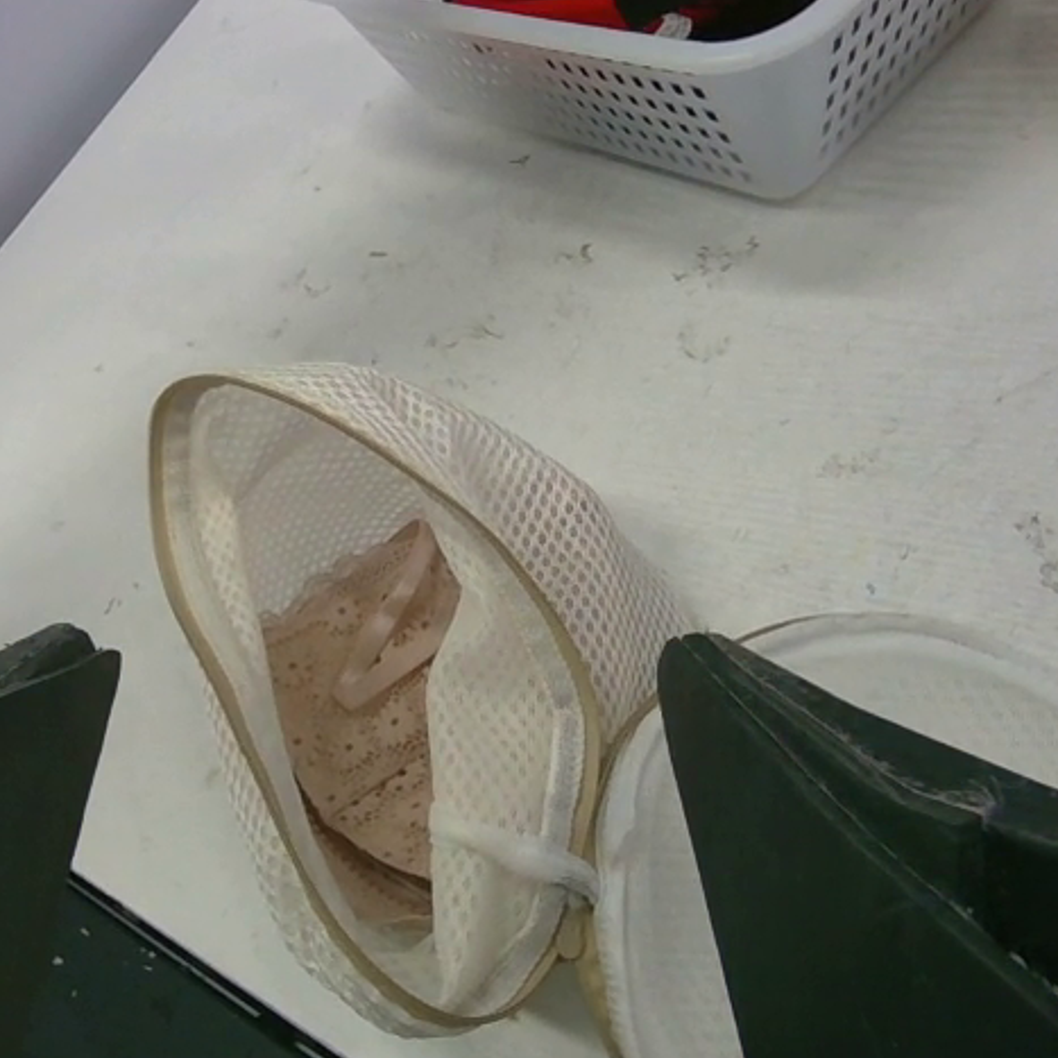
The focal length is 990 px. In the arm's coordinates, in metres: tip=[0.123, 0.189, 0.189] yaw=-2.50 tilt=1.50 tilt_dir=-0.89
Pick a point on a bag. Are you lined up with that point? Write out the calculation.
Bag: at (445, 524)
Spot straight below the gripper: (614, 877)
Offset right in the picture ≈ -0.028 m
Offset up in the picture ≈ 0.095 m
Picture right, in the arm's axes = (cos(yaw), sin(yaw)) = (cos(-2.50), sin(-2.50)) = (-0.801, -0.598)
Picture up, in the arm's axes = (-sin(yaw), cos(yaw)) = (0.598, -0.801)
Move = offset right · picture right + offset up · picture up = -0.028 · (-0.801, -0.598) + 0.095 · (0.598, -0.801) = (0.079, -0.059) m
Goal = tip + move = (0.123, 0.189) + (0.079, -0.059) = (0.202, 0.130) m
Length of the move = √(0.079² + (-0.059)²) = 0.099 m
Lined up (within 0.02 m)? 0.099 ≥ 0.02, so no
